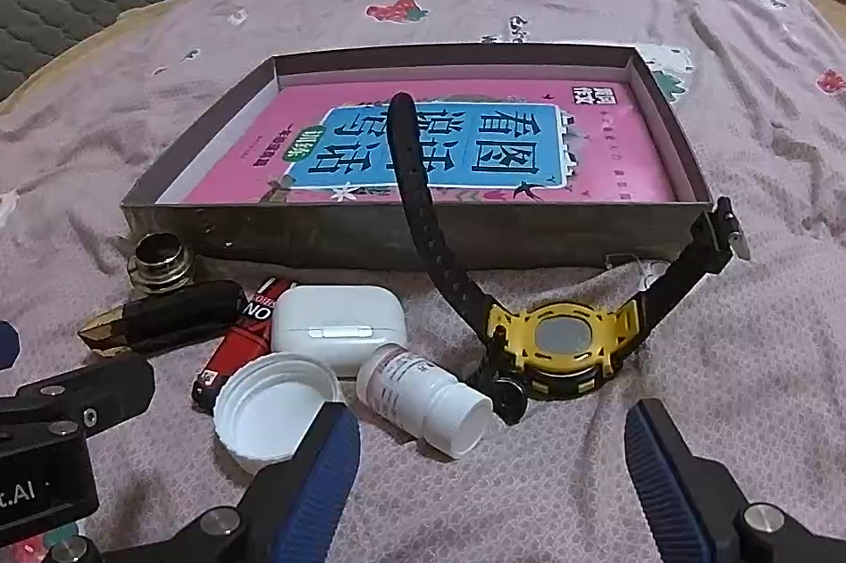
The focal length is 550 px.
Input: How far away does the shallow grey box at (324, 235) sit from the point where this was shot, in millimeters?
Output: around 248 mm
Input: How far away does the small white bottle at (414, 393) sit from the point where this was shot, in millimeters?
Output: around 189 mm
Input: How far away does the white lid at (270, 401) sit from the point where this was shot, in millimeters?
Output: around 200 mm
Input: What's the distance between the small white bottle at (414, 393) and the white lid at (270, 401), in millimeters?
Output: around 62 mm
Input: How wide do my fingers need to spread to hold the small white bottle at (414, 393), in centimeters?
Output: around 2.6 cm
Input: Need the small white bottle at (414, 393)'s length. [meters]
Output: around 0.051 m
